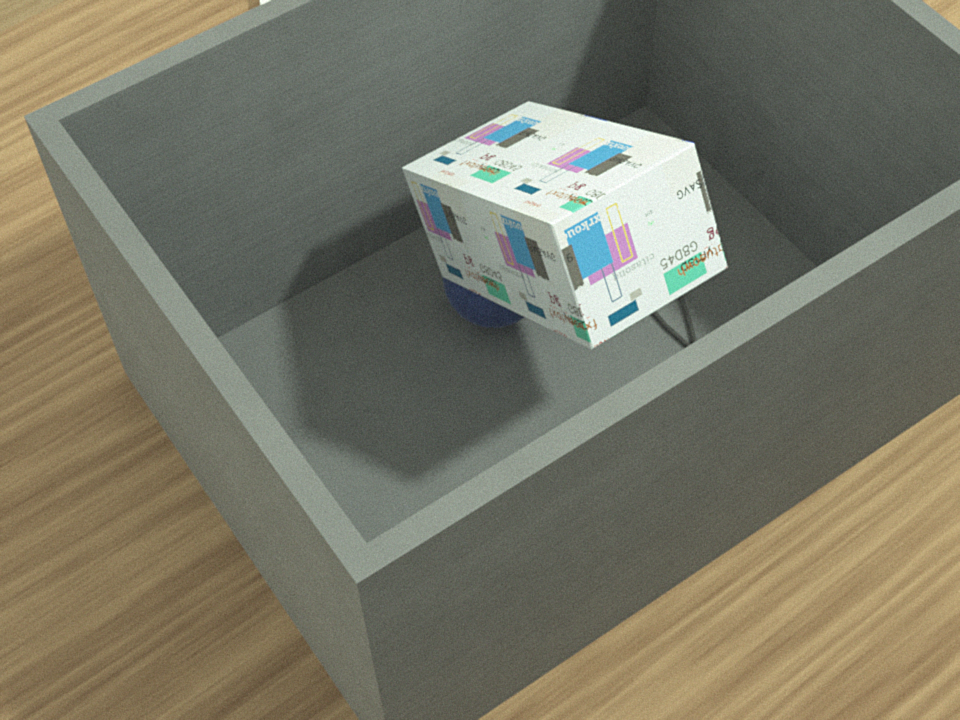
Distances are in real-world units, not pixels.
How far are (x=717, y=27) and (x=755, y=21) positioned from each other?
3.9 cm

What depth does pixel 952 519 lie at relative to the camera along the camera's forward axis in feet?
2.685

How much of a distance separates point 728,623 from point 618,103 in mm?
365

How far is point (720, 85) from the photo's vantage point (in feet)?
2.975

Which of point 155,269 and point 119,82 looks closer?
point 155,269

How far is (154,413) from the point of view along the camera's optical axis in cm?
86.1

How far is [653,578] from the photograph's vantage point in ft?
2.517

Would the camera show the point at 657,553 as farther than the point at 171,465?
No

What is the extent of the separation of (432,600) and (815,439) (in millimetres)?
252

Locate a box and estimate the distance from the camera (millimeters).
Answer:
[568,219], 686 millimeters

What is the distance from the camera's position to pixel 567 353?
0.883 metres

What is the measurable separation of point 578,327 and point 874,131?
21.6 cm

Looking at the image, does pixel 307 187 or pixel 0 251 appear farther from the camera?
pixel 0 251

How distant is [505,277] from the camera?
763 mm

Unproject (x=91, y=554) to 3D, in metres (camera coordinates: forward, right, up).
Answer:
(0.817, -0.215, -0.108)

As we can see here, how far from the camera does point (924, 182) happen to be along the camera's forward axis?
785mm

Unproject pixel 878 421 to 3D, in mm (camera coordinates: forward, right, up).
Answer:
(808, 218, -34)

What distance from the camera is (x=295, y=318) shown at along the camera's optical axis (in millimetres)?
902
